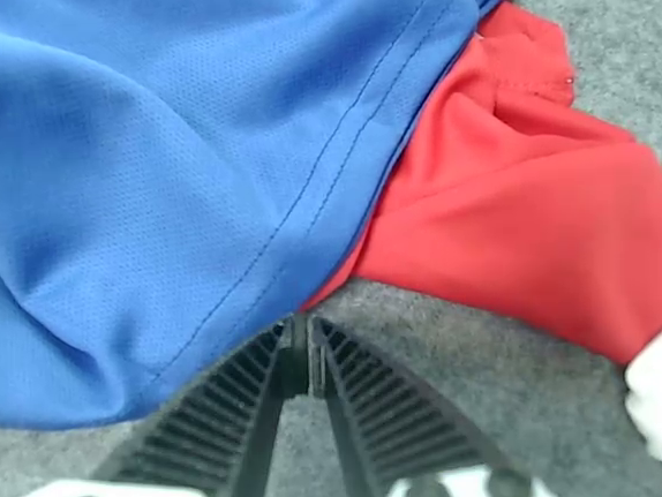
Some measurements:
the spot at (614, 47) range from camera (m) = 0.185
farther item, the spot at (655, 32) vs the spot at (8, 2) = spot at (655, 32)
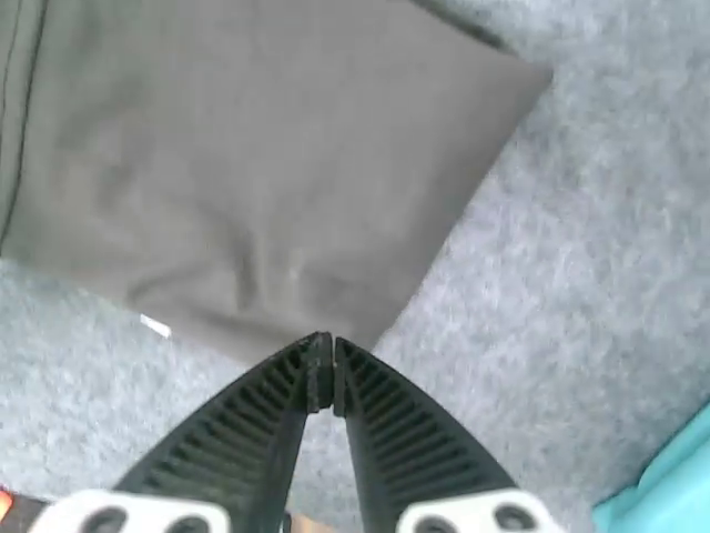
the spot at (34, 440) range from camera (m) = 0.255
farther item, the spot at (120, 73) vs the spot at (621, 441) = spot at (621, 441)
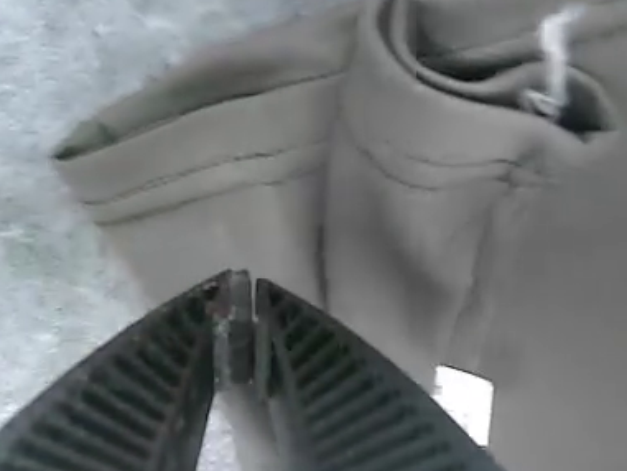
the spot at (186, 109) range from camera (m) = 0.155
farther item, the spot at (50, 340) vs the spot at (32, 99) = spot at (50, 340)
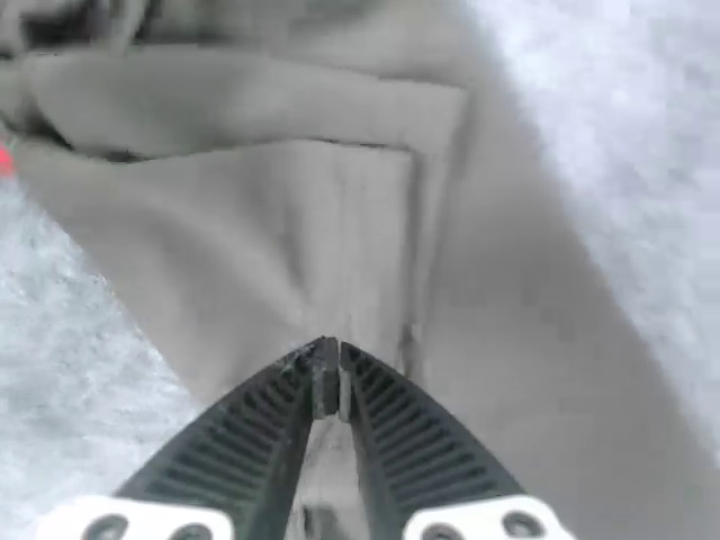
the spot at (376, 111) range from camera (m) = 0.139
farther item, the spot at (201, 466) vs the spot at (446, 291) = spot at (446, 291)
